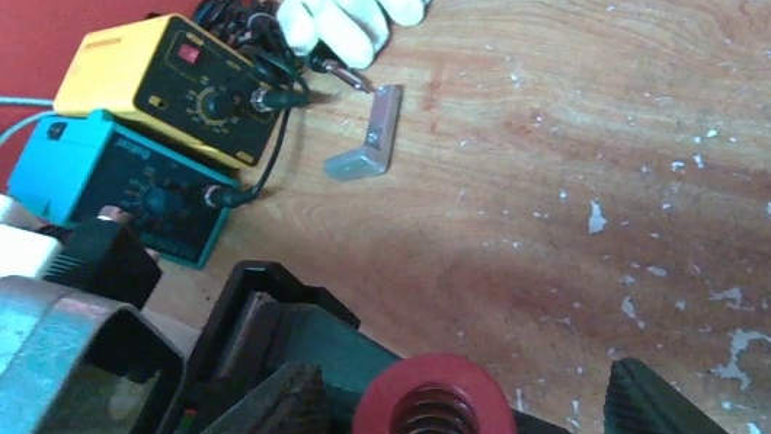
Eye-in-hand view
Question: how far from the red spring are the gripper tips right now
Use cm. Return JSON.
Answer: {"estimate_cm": 2.5}

